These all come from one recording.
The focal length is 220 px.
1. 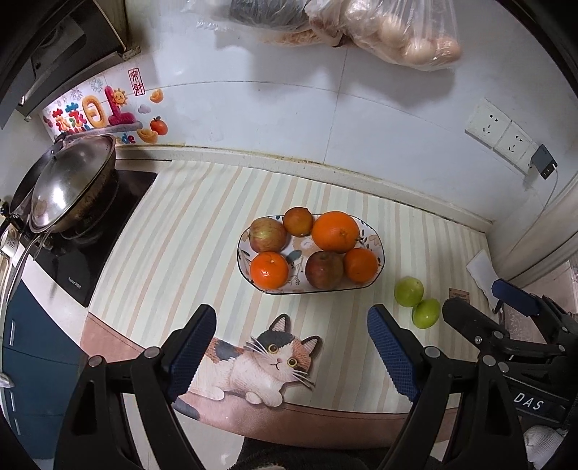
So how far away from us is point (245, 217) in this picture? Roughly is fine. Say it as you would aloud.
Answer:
eighteen inches
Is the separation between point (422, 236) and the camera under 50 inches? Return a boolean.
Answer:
true
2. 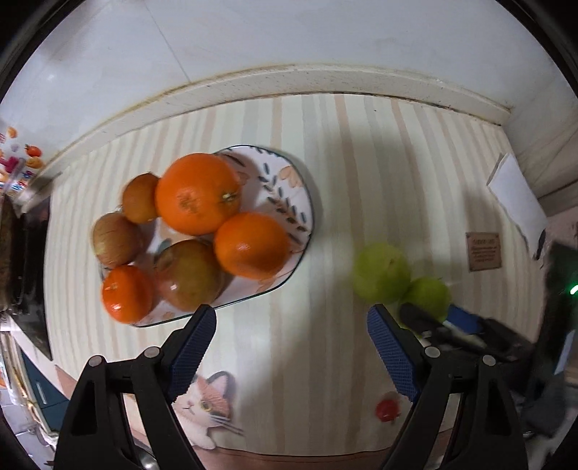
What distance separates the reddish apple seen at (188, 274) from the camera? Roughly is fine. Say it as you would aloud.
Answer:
six inches
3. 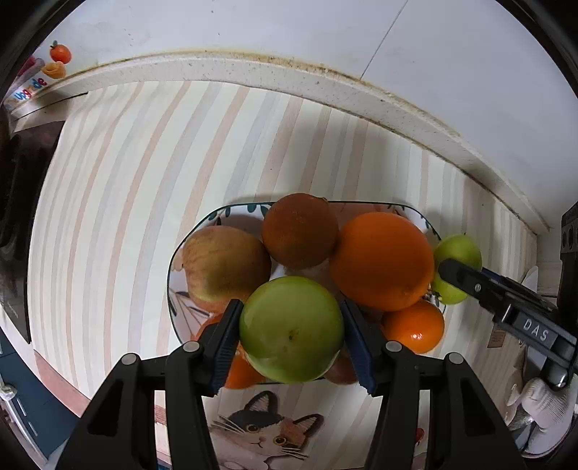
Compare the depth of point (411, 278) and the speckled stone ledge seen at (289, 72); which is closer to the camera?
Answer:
point (411, 278)
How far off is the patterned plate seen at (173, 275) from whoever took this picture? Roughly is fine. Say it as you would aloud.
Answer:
seven inches
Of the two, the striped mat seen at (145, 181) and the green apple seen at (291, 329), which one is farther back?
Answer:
the striped mat
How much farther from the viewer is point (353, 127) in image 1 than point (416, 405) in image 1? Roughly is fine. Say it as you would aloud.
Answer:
fourteen inches
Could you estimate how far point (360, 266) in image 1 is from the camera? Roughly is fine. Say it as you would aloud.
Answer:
fourteen inches
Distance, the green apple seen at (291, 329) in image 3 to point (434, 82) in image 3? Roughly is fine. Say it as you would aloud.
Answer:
ten inches
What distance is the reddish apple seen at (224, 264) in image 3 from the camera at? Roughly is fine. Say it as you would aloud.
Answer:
five inches
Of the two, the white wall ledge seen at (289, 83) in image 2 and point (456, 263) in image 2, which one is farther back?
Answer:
the white wall ledge seen at (289, 83) in image 2
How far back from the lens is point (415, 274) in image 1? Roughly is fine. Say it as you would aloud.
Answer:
seventeen inches
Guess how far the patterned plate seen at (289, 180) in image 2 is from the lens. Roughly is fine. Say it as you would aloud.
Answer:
eight inches
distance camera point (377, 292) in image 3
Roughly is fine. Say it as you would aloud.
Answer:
six inches
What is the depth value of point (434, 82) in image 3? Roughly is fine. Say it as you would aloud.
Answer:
six inches
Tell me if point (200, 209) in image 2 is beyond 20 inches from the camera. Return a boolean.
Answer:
false
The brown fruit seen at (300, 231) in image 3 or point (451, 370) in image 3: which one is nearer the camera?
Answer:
point (451, 370) in image 3
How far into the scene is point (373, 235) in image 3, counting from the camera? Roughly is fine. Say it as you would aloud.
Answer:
six inches
